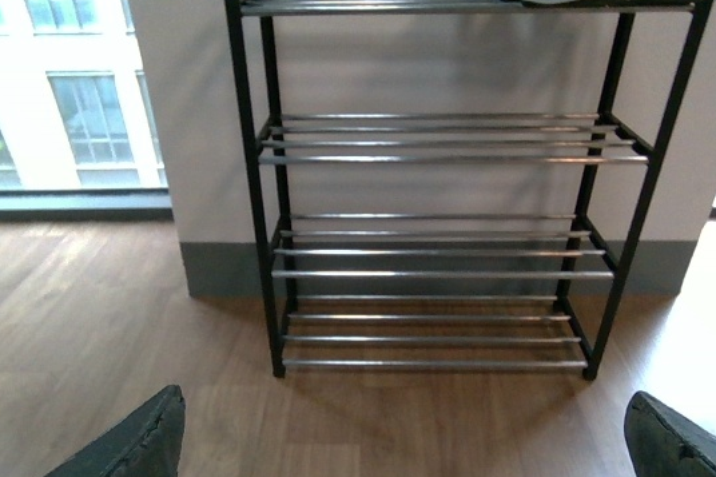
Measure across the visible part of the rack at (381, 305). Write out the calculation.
Actual size ≈ 48.7 cm
Edges: (246, 169), (660, 169)
Size in the image = 660 - 246 = 414 px
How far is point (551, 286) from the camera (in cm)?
100.7
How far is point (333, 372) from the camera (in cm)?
83.8
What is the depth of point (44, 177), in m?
1.402
